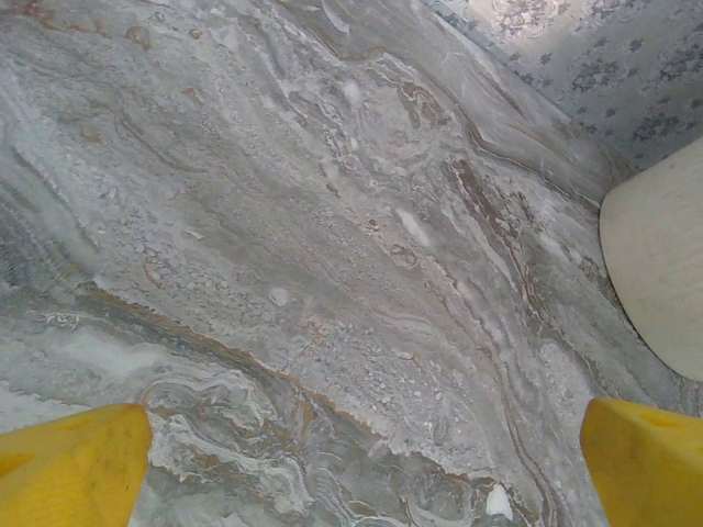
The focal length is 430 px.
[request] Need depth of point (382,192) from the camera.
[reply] 29.5 cm.
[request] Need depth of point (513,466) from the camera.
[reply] 26.9 cm.
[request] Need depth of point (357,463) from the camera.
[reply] 21.9 cm.
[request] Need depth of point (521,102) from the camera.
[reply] 44.2 cm.
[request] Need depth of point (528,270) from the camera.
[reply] 34.7 cm.
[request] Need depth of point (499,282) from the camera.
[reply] 32.4 cm.
